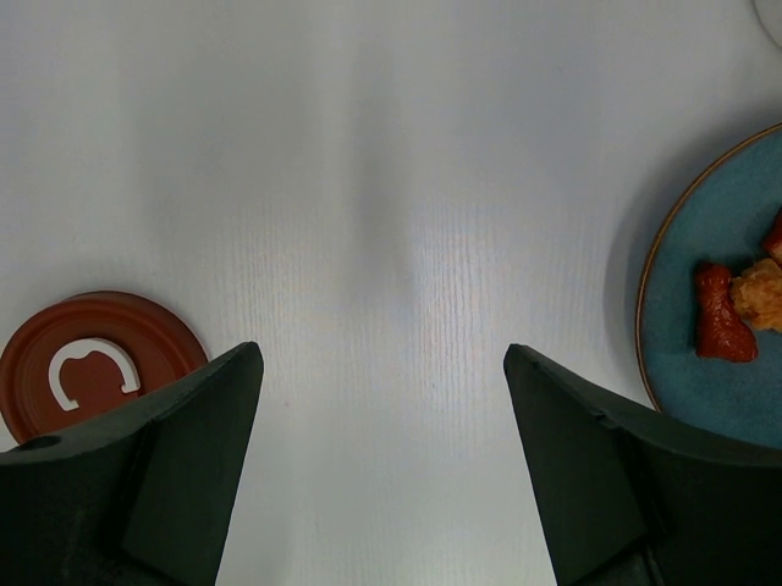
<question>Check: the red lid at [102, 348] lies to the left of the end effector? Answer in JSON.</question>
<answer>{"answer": true}</answer>
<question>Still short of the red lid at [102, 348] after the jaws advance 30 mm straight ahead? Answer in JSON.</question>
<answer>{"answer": true}</answer>
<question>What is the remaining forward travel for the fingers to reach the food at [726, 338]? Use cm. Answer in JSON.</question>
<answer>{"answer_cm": 7.7}</answer>
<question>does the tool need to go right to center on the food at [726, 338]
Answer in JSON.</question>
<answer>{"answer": true}</answer>
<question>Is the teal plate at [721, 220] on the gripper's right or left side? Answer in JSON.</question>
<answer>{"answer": "right"}</answer>
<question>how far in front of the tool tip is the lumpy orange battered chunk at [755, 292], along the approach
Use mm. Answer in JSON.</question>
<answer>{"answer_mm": 91}</answer>
